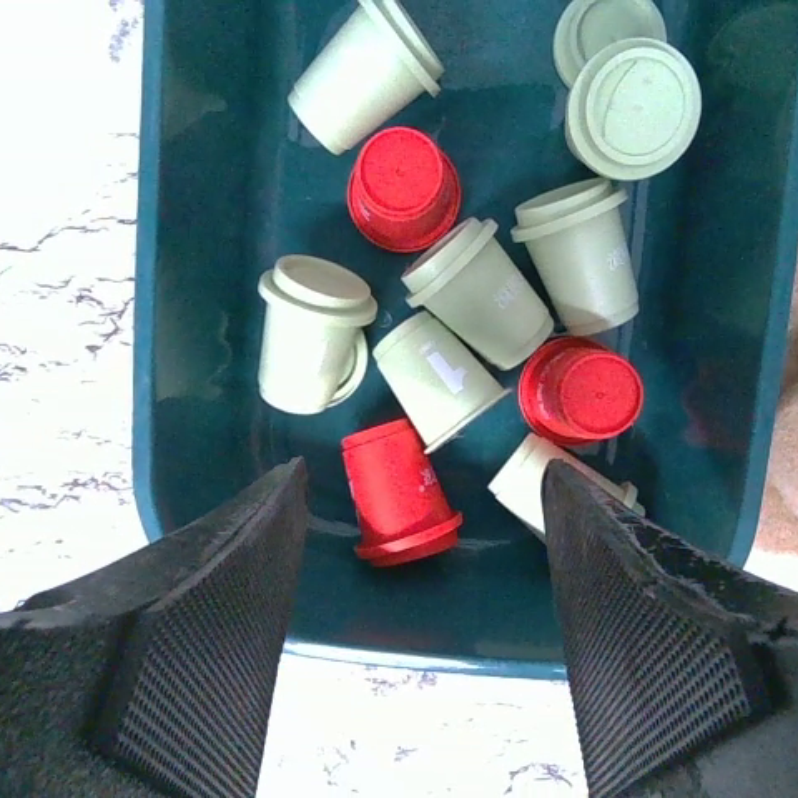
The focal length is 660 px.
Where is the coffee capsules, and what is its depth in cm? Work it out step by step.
Location: (479, 291)
Opposite edges: (436, 246), (533, 350)
Span in the image = sqrt((533 - 436)**2 + (350 - 246)**2) = 142 px
Physical span ~ 4.3 cm
Depth = focal length * physical span / span in the image = 660 * 4.3 / 142 = 20.0 cm
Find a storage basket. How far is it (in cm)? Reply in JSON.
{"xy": [173, 250], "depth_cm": 17.3}
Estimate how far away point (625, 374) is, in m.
0.185
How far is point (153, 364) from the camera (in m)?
0.169
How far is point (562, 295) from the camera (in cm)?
20.1
